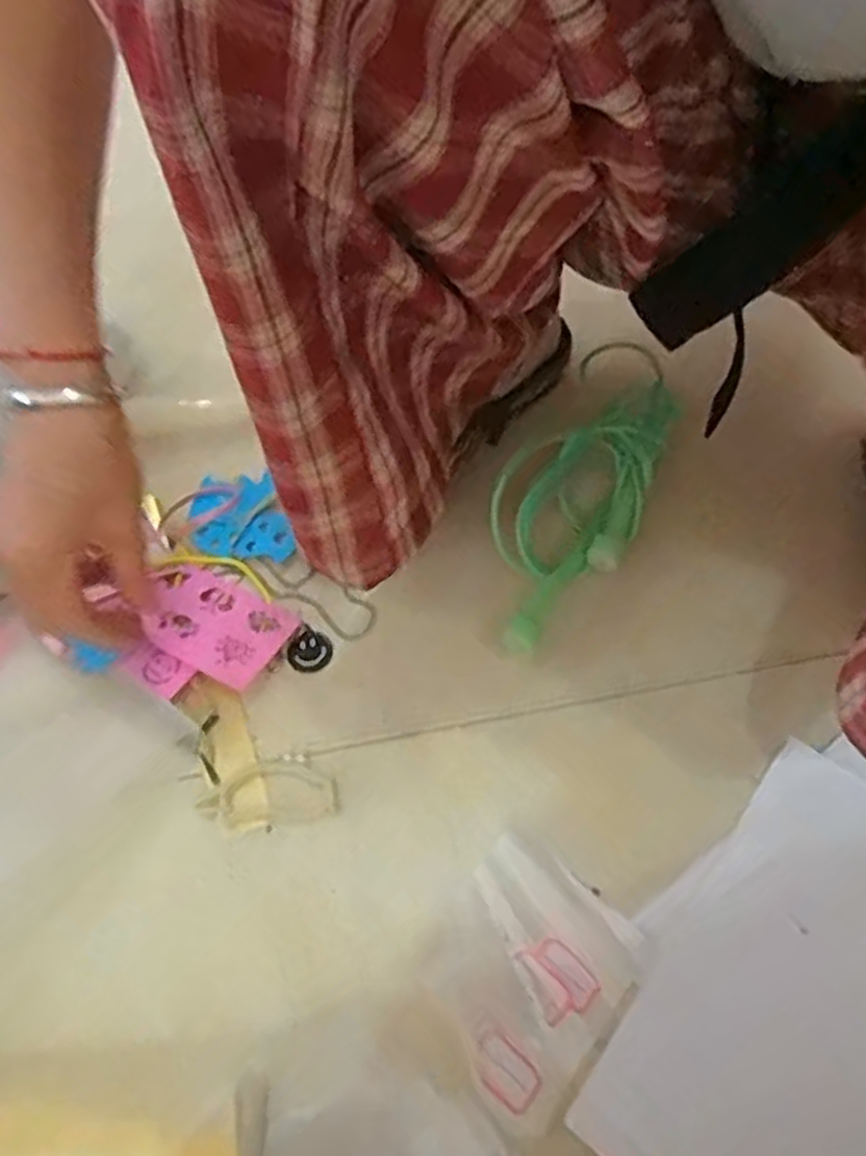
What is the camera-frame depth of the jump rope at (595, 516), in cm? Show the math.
Edges: (675, 402), (503, 641)
True span across the view ≈ 18.4 cm
Apparent span = √((675 − 503)² + (641 − 402)²) = 294 px
Focal length ≈ 830 px
Distance = focal length × true span ÷ apparent span = 830 × 18.4 ÷ 294 = 51.9 cm
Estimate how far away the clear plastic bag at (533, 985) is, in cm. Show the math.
Edges: (621, 914), (493, 1119)
True span across the view ≈ 11.6 cm
Apparent span = √((621 − 493)² + (1119 − 914)²) = 242 px
Distance = focal length × true span ÷ apparent span = 830 × 11.6 ÷ 242 = 39.8 cm
